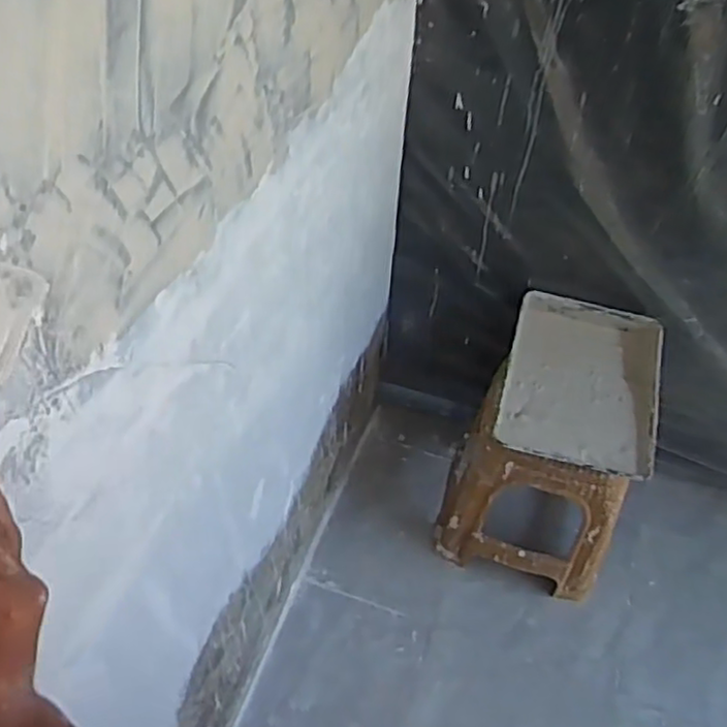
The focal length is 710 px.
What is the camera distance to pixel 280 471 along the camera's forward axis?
111.8 cm

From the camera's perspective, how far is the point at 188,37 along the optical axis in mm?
514

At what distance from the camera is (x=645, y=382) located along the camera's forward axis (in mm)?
1297

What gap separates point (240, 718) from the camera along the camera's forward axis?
135.2 centimetres

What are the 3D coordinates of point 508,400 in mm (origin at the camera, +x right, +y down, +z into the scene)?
(260, 64, 1250)

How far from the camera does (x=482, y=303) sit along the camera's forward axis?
1.420 metres

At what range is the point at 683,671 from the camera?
139.0cm

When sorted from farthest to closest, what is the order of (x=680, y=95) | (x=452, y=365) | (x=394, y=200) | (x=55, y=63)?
1. (x=452, y=365)
2. (x=394, y=200)
3. (x=680, y=95)
4. (x=55, y=63)

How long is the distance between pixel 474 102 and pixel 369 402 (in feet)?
2.624

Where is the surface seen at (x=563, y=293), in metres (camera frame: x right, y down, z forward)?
(0.386, -0.135, 1.340)

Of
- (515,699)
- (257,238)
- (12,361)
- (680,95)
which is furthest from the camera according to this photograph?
(515,699)

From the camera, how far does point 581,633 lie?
1.448 metres

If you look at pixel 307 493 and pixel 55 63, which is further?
pixel 307 493

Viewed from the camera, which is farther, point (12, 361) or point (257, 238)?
point (257, 238)

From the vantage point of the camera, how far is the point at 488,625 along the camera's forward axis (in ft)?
4.783

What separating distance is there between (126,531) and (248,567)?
0.446m

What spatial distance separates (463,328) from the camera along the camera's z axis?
4.908 feet

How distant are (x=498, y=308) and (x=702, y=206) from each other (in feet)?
1.423

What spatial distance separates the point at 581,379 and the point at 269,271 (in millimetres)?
709

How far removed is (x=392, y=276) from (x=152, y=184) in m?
0.945

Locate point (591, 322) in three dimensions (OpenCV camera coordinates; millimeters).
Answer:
(444, -80, 1354)

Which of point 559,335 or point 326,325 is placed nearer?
point 326,325

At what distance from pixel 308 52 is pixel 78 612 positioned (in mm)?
582
